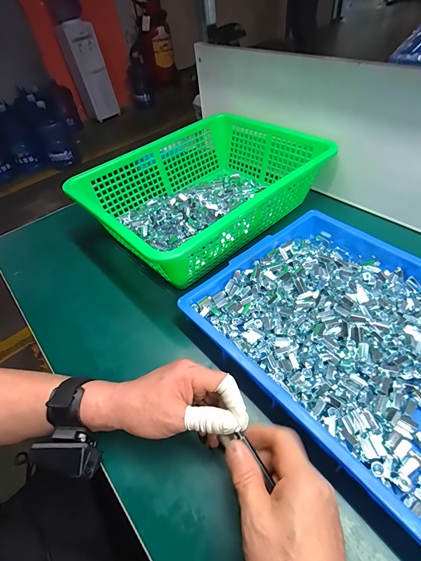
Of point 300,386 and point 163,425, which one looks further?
point 300,386

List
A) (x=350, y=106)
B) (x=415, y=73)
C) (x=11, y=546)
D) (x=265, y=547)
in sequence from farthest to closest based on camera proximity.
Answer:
1. (x=350, y=106)
2. (x=415, y=73)
3. (x=11, y=546)
4. (x=265, y=547)

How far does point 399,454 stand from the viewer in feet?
0.935

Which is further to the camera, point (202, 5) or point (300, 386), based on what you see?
point (202, 5)

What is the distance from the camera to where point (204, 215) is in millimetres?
494

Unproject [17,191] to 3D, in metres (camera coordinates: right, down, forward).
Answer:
(-1.483, -0.687, 2.302)

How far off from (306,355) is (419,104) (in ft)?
1.322

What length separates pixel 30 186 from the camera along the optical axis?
235.1cm

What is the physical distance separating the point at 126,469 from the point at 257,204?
0.360 m

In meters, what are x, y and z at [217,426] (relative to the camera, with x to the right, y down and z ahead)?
(0.007, 0.134, 0.276)

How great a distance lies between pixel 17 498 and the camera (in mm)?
421

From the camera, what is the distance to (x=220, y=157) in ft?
2.297

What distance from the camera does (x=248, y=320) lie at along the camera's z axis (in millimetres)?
405

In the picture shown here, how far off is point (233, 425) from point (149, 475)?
113mm

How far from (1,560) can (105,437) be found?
22.0cm

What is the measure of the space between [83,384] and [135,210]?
0.390 metres

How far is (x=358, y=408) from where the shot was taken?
309 mm

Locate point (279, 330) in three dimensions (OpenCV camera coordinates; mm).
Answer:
(88, 64, 383)

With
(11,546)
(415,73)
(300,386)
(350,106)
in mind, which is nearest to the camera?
(300,386)

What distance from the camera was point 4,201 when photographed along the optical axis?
7.328 feet

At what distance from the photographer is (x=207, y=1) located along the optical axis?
61.2 centimetres

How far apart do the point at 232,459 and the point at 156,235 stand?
1.180 feet

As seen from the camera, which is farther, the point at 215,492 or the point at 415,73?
the point at 415,73
